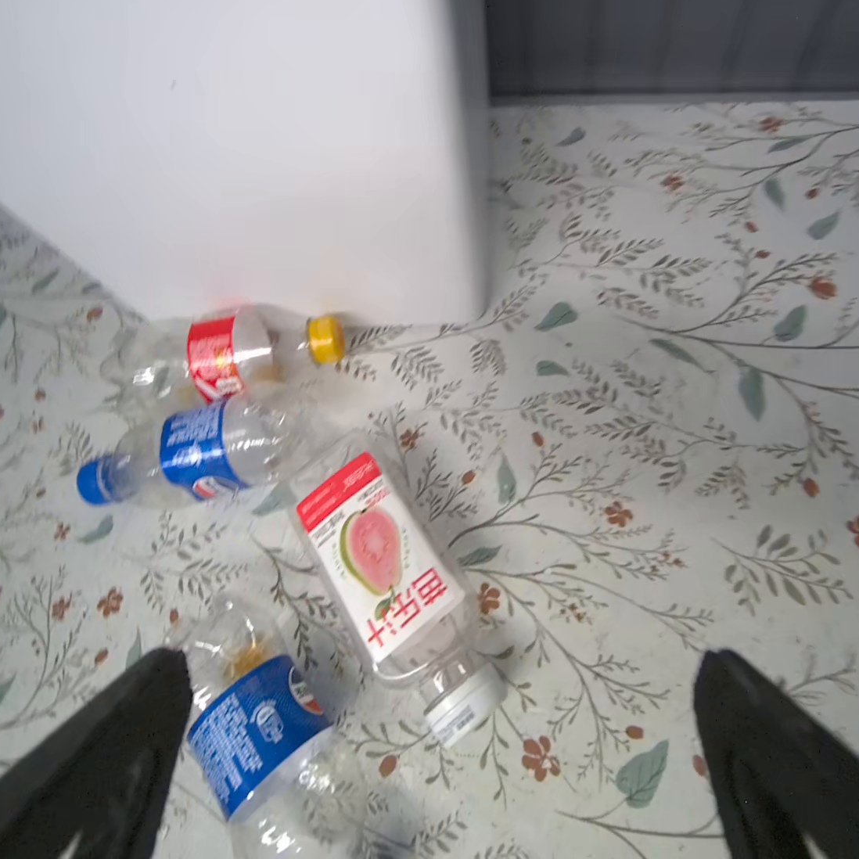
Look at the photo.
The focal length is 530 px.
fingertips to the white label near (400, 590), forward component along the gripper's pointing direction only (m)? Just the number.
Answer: 0.132
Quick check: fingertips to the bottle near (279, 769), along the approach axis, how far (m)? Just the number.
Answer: 0.075
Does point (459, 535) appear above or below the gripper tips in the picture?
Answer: above
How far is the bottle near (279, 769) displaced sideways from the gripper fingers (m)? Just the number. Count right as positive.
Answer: -0.071
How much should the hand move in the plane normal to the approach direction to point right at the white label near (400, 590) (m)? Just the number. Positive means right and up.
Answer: -0.019, -0.123
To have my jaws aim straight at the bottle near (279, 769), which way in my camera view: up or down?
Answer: down
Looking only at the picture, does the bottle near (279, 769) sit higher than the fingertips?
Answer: no
